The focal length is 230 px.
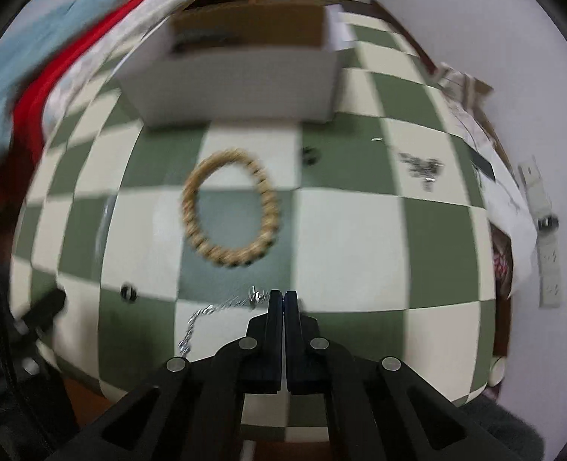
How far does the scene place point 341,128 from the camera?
0.172 meters

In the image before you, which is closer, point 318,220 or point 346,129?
point 318,220

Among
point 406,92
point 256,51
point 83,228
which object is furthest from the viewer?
point 406,92

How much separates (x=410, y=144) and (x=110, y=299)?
0.897 ft

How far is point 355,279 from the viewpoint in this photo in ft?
0.451

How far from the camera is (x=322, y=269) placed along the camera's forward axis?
0.139 metres

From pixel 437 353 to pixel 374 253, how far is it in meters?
0.090

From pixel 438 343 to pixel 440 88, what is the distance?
2.264 feet

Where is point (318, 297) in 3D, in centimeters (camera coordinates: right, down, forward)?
(2.1, 4.0, 13.5)

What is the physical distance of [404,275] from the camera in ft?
0.450

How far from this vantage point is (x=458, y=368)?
0.114 m

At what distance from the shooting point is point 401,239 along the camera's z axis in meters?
0.144

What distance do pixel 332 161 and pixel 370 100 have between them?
0.090m

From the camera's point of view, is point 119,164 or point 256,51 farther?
point 119,164

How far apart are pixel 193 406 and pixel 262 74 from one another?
195 mm

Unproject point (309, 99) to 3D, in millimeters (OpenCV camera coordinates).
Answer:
(21, -106, 165)

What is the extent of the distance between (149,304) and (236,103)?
6.78 inches

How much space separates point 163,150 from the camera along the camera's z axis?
0.169 m

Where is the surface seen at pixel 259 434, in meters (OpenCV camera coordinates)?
(-0.016, 0.134, 0.107)

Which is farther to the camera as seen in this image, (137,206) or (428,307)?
(137,206)

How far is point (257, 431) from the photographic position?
0.355 ft

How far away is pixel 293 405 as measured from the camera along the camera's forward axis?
11.4 centimetres

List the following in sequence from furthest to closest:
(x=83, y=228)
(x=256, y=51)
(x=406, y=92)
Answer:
(x=406, y=92) > (x=83, y=228) > (x=256, y=51)
